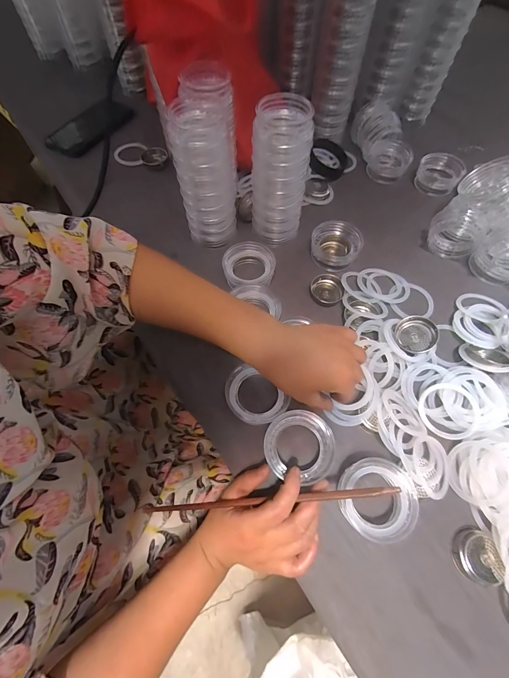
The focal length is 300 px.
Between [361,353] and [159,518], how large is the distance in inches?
12.89

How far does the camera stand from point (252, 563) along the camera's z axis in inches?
10.81

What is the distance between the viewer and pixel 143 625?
0.830 ft

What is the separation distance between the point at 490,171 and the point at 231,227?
1.193 feet

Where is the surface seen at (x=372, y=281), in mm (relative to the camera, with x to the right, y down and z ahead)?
(163, -79, 417)

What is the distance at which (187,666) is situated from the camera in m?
0.74

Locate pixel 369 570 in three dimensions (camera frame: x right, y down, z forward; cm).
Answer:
(10.6, 21.3, 27.7)

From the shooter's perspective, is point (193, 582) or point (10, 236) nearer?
point (10, 236)

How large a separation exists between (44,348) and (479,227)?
53.6 centimetres

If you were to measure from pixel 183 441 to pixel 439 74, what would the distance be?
2.601ft

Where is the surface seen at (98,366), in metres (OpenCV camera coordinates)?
(-0.250, 0.045, 0.483)

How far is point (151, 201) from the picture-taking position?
526mm

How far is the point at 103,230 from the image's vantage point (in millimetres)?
272

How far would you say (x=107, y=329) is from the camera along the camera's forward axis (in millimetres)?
312

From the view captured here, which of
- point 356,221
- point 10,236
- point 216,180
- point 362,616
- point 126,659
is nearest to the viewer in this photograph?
point 10,236

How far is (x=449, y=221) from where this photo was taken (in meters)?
0.41

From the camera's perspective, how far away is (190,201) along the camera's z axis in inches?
15.10

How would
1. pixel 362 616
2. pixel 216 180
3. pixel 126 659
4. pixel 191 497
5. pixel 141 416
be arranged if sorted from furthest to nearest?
1. pixel 141 416
2. pixel 191 497
3. pixel 216 180
4. pixel 362 616
5. pixel 126 659

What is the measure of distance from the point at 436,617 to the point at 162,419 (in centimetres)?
46.3

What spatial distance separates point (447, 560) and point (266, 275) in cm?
35.0

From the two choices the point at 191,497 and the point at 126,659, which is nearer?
the point at 126,659

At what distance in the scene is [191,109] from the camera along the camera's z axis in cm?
33.8

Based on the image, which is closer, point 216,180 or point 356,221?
point 216,180
